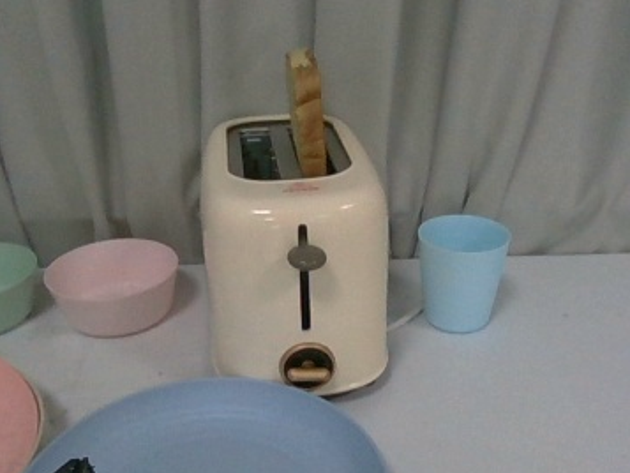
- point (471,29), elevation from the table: 23 centimeters
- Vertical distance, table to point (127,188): 10 centimeters
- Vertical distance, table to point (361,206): 15 centimeters
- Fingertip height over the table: 27 centimeters
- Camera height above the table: 34 centimeters
